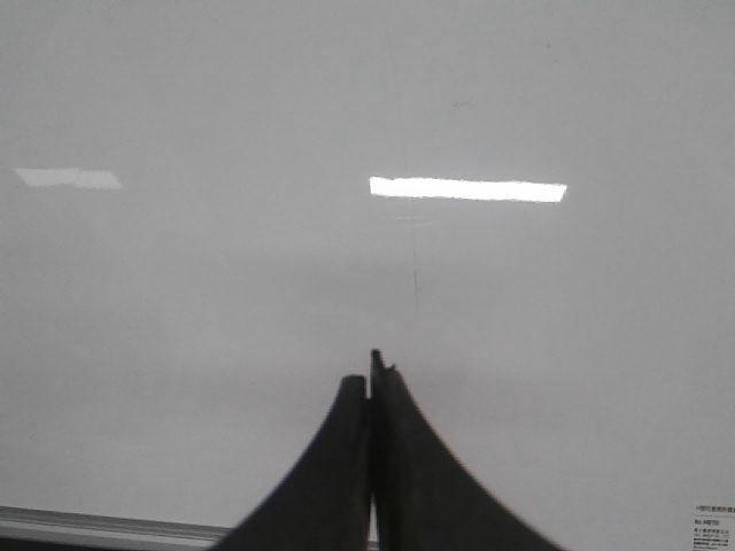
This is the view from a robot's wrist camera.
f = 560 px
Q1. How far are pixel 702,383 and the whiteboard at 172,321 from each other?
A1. 29.1 centimeters

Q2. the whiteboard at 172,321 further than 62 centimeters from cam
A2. no

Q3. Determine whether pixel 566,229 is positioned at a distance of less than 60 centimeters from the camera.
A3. yes

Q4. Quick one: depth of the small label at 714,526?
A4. 30.9 centimeters

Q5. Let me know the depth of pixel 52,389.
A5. 33.7 centimeters

